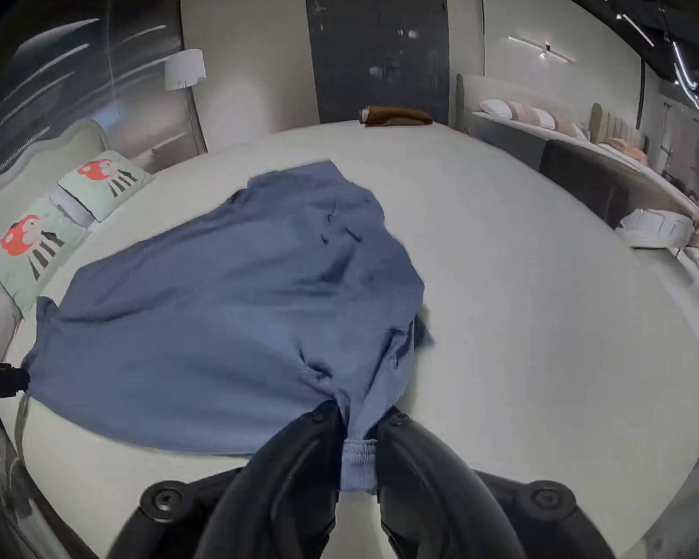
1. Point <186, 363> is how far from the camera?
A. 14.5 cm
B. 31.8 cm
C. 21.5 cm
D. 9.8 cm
A
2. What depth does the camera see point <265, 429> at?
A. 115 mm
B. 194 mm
A
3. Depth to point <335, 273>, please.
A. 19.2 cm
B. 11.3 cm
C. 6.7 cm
A
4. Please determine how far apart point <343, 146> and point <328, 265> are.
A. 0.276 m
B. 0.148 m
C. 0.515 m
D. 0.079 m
C
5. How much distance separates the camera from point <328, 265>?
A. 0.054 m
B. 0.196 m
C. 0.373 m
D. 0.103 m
B
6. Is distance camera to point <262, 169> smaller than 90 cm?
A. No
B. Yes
B
